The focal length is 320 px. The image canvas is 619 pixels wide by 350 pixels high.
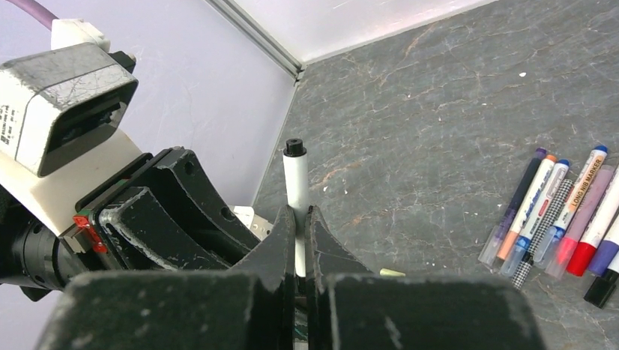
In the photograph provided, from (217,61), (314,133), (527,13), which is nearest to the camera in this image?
(527,13)

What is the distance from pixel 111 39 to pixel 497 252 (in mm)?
670

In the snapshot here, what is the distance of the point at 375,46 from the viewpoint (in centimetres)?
64.0

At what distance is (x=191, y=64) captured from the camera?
26.20 inches

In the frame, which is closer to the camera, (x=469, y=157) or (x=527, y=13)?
(x=469, y=157)

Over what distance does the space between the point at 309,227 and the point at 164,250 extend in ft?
0.233

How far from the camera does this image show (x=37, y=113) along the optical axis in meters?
0.112

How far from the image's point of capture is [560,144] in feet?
1.154

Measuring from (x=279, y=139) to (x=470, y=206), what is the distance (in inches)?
17.55

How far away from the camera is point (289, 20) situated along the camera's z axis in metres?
0.710

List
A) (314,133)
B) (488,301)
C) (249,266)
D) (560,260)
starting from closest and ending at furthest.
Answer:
(488,301) < (249,266) < (560,260) < (314,133)

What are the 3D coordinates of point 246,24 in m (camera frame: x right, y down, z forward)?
(-0.143, -0.341, 0.730)

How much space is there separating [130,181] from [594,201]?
15.14 inches

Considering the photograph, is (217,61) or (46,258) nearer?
(46,258)

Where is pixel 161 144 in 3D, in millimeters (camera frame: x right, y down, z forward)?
(-289, -60, 626)

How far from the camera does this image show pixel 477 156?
16.04 inches

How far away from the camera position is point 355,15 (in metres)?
0.640

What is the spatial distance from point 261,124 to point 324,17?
0.280 m

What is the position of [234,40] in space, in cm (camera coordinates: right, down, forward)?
(-17.2, -30.7, 73.4)

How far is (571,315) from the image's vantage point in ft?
0.947

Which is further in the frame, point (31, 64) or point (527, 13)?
point (527, 13)

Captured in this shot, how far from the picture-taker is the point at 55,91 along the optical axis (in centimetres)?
11.1

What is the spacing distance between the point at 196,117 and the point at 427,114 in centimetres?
45.5
